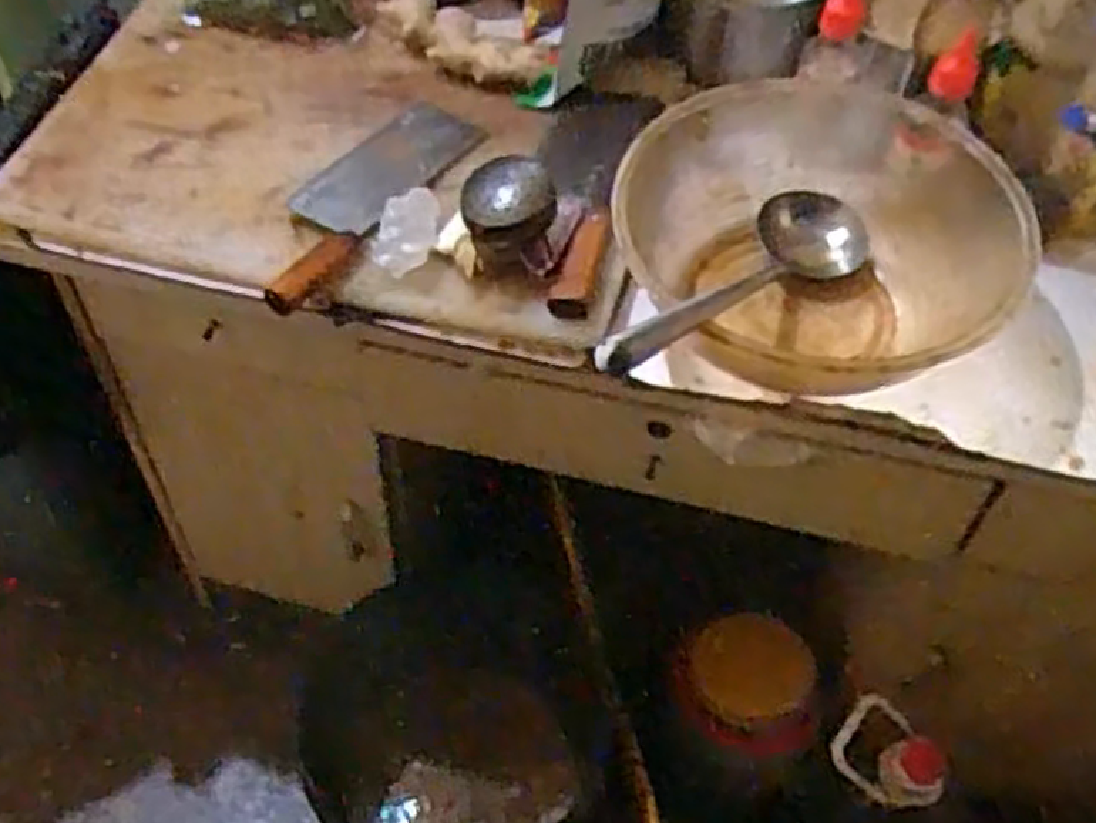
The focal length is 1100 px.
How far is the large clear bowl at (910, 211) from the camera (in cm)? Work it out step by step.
Edge pixels: (614, 240), (1043, 240)
Actual span ≈ 32.6 cm
Apparent span = 1043 - 614 = 429 px
Depth = focal length * actual span / apparent span = 1100 * 32.6 / 429 = 83.6 cm
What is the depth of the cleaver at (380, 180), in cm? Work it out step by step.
Edge pixels: (265, 299), (457, 116)
Actual span ≈ 22.0 cm
Apparent span = sqrt((457 - 265)^2 + (299 - 116)^2) = 265 px
Depth = focal length * actual span / apparent span = 1100 * 22.0 / 265 = 91.3 cm
